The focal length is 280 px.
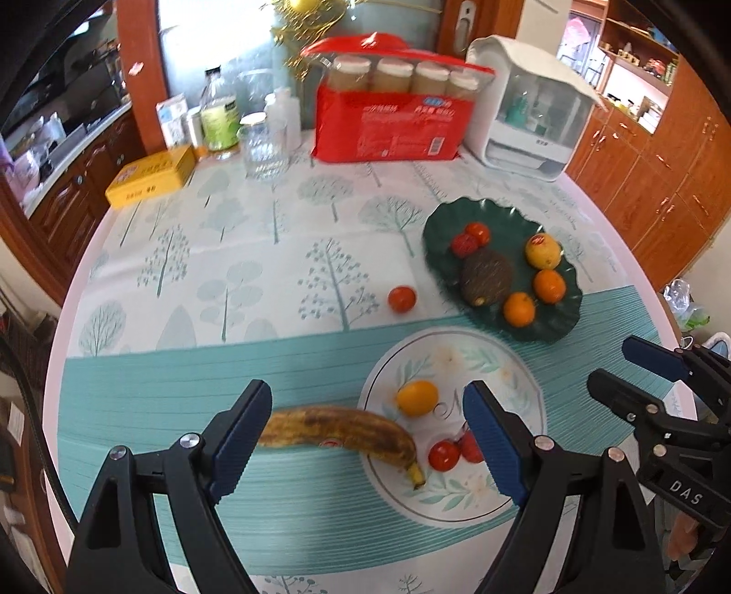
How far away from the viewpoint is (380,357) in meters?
0.267

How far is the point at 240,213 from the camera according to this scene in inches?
14.16

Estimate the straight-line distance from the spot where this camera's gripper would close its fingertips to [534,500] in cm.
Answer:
9.4

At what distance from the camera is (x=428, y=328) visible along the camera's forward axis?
287 mm

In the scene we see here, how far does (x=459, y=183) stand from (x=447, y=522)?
49.5 cm

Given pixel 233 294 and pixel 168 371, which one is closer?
pixel 168 371

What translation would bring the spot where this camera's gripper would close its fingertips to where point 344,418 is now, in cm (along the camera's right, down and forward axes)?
(-1.4, 4.8, 7.3)

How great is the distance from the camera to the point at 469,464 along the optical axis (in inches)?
8.52

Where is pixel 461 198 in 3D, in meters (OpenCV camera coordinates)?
(0.143, -0.164, 0.373)

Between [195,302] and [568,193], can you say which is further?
[568,193]

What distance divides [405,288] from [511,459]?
226 millimetres

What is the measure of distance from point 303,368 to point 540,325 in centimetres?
27.3

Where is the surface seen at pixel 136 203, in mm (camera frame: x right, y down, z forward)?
(-432, -203, 373)

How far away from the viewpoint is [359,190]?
0.403 m

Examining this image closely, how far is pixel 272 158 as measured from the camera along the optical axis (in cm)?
40.0

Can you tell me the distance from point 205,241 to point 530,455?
0.395 metres

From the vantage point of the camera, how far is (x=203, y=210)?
36.2 cm

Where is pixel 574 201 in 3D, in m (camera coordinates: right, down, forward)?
(0.501, -0.257, 0.493)

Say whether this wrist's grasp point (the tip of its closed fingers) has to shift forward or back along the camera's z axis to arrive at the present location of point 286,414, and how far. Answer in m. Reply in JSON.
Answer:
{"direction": "forward", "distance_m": 0.073}

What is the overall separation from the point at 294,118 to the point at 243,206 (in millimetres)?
208

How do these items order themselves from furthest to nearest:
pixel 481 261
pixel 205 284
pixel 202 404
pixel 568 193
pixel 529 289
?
1. pixel 568 193
2. pixel 529 289
3. pixel 205 284
4. pixel 481 261
5. pixel 202 404

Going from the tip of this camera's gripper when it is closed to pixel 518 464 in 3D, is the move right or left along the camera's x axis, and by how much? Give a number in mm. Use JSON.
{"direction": "right", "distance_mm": 45}

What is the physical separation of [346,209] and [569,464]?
380 millimetres

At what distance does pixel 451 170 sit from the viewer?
0.469m

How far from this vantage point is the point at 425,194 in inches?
16.23

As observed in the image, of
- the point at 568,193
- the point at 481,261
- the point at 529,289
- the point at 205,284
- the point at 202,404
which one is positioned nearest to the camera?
the point at 202,404

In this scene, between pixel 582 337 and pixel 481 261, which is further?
pixel 582 337
